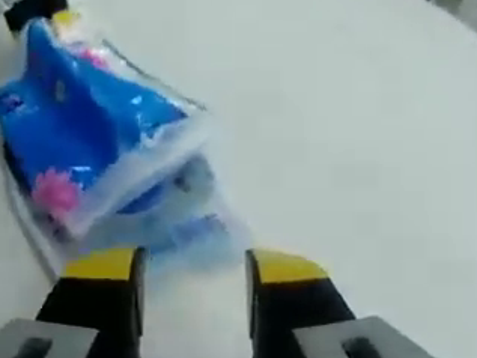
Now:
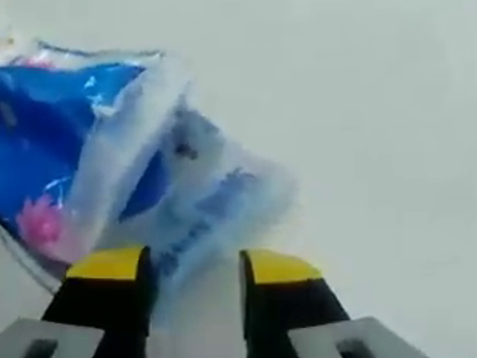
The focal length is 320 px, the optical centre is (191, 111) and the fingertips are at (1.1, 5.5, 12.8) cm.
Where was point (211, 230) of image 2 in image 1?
[175, 250]
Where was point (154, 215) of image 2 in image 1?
[140, 219]
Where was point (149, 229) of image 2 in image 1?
[131, 228]
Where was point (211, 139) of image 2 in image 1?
[205, 182]
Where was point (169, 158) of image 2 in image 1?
[168, 184]
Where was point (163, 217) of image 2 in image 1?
[146, 223]
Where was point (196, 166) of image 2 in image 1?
[184, 197]
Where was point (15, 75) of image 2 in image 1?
[80, 65]
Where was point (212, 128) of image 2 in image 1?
[210, 175]
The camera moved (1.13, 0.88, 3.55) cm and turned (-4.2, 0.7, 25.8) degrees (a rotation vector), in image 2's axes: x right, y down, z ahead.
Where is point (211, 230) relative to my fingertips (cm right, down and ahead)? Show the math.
Same point in image 1: (175, 250)
Lens distortion: too large to triangulate
Estimated depth ≈ 13.5 cm
Right of the camera ≈ 0.9 cm
Down from the camera ≈ 5.3 cm
From the fingertips = (right, down, depth) − fingertips = (0.9, 5.3, 13.5) − (1.1, 5.5, 12.8) = (-0.2, -0.2, 0.7) cm
Would closing now pinch that exact spot? maybe
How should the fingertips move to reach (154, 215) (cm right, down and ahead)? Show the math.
Same point in image 1: (140, 219)
Lens distortion: small
Corrected for the turn = (140, 219) rotated by (4.2, -0.7, -25.8) degrees = (183, 206)
Shift in x = 183 − 154 = 29 px
Pixels from centre = 183 − 191 = -8 px
Depth = (focal length × move right − pixels from centre × move ahead) ÷ shift = (320 × 1.13 − (-8) × 3.55) ÷ 29 = (361.6 − (-28.4)) ÷ 29 = 390 ÷ 29 = 13.4 cm
Right of the camera ≈ -1.6 cm
Down from the camera ≈ 4.6 cm
From the fingertips = (right, down, depth) − fingertips = (-1.6, 4.6, 13.4) − (1.1, 5.5, 12.8) = (-2.7, -0.9, 0.6) cm
Would closing now pinch that exact spot? maybe
